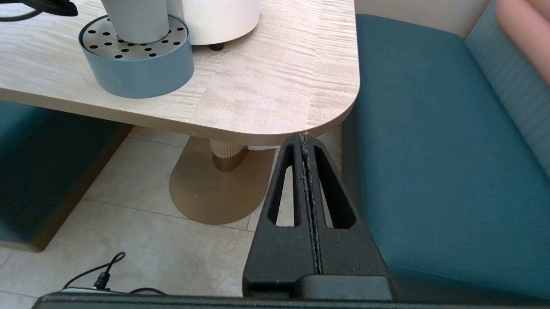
Does the spot at pixel 118,212 or the spot at pixel 496,18 sit farther from the camera?
the spot at pixel 496,18

From where this photo was taken, how far away is the spot at pixel 50,131?
76.3 centimetres

At which pixel can you see the table, and how far away, in centimeters? If something is missing from the image, reply None.
275,86, 35.1 centimetres

